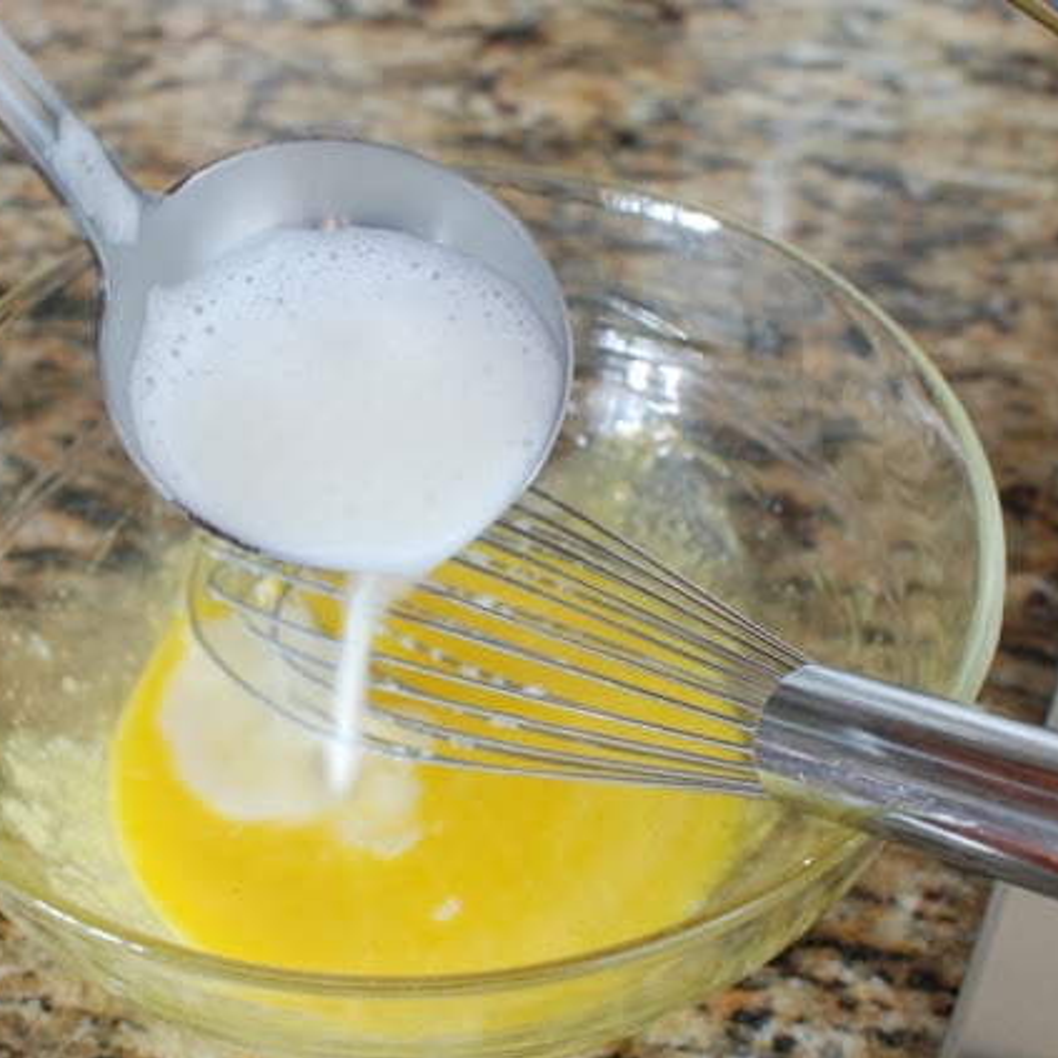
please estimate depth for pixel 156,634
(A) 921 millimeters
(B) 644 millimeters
B
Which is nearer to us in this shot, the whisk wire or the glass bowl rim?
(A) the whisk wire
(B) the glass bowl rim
B
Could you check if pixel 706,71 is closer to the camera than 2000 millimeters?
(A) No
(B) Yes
B
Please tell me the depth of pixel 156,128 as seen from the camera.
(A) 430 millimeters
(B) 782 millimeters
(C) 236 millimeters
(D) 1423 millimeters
B
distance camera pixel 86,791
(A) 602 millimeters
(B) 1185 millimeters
A
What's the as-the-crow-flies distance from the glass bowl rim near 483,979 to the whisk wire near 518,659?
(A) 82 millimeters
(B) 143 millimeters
B
